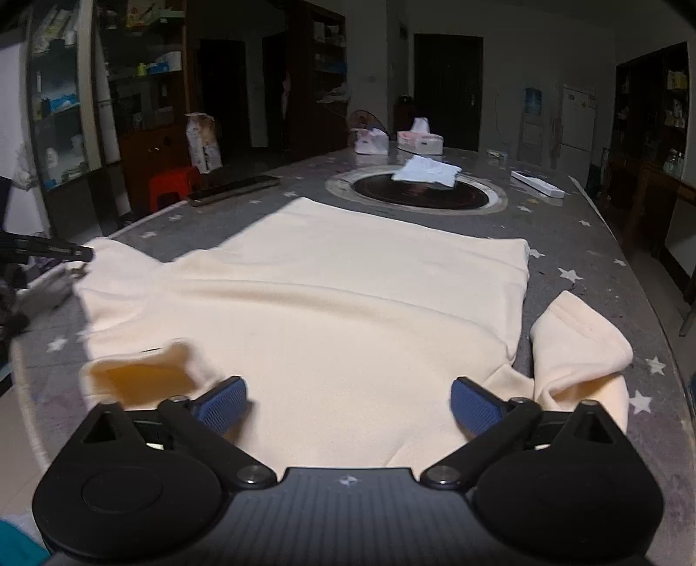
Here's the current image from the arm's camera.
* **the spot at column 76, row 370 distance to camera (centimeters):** 17.4
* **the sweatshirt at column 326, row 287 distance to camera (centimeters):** 24.2
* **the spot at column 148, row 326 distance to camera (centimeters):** 20.5
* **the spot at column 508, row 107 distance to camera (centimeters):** 357.5
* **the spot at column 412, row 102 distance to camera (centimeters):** 396.1
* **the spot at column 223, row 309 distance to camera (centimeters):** 22.3
